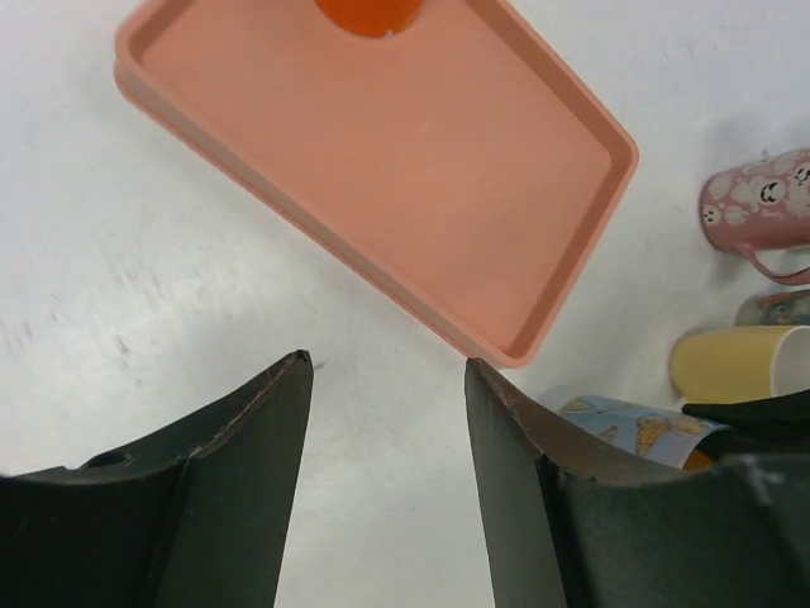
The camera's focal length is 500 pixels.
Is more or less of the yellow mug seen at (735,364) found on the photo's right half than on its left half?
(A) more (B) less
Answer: (A) more
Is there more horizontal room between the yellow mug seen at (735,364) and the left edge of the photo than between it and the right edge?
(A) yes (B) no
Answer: (A) yes
